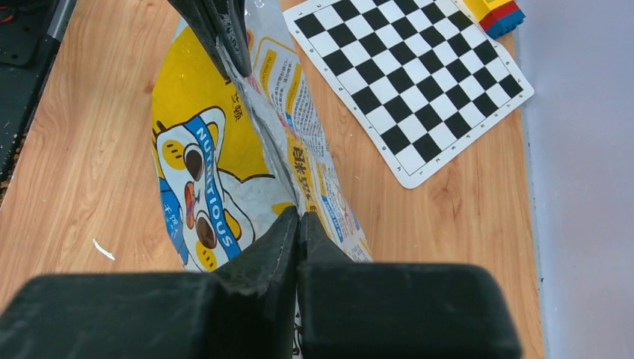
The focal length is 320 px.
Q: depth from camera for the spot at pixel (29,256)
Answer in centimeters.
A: The spot at pixel (29,256) sits about 34.3 centimeters away.
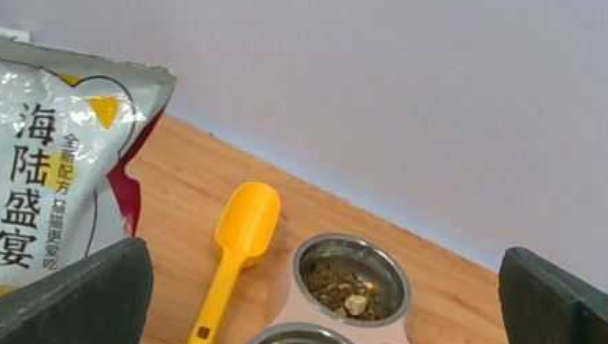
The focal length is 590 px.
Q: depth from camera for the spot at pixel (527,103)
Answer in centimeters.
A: The spot at pixel (527,103) sits about 69.6 centimeters away.
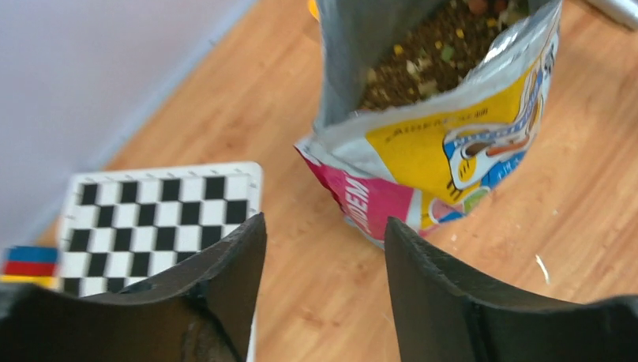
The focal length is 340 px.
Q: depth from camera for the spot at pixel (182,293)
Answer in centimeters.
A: The spot at pixel (182,293) sits about 6.9 centimeters away.
